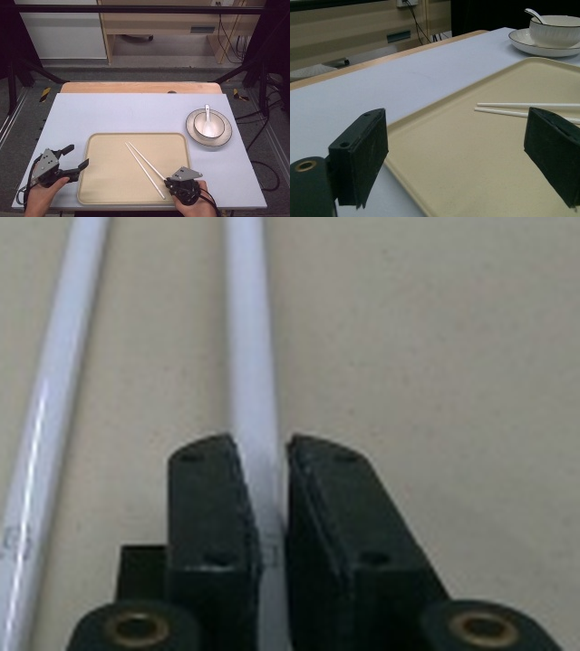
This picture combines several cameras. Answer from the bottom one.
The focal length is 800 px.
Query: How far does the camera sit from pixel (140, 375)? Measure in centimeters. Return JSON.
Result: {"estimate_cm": 14}
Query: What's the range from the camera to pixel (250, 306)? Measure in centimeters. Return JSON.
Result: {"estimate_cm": 14}
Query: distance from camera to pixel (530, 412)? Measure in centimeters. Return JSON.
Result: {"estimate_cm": 14}
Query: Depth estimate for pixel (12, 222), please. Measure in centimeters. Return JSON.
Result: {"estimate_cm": 15}
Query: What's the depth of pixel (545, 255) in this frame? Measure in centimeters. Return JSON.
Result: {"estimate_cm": 16}
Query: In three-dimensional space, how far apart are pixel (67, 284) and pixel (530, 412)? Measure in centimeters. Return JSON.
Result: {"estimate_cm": 8}
